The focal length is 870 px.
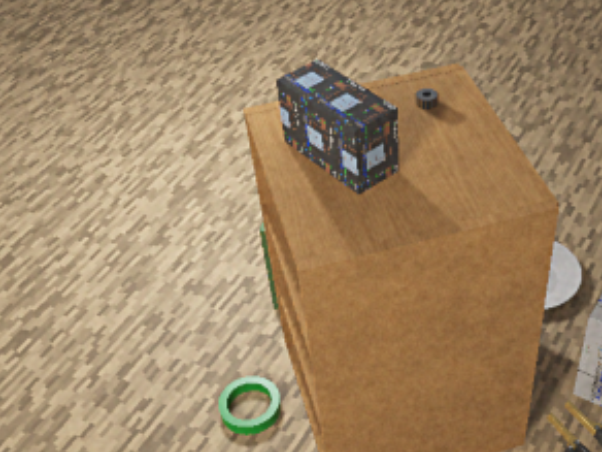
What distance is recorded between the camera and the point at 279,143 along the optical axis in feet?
3.784

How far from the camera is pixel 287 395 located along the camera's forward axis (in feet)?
4.826

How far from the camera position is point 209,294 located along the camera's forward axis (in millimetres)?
1666

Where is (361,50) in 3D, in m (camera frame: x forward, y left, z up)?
(2.250, -0.159, 0.450)

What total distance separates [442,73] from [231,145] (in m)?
0.847

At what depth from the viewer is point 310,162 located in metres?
1.118

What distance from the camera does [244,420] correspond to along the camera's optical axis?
4.640 ft

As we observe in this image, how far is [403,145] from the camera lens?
112.5cm

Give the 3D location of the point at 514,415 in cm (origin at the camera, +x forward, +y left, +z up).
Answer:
(128.5, -32.4, -28.8)

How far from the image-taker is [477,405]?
4.073 feet

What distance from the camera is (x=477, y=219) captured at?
1008mm

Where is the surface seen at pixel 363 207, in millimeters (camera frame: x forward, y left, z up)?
(1044, -77, 22)

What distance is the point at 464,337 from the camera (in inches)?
44.42
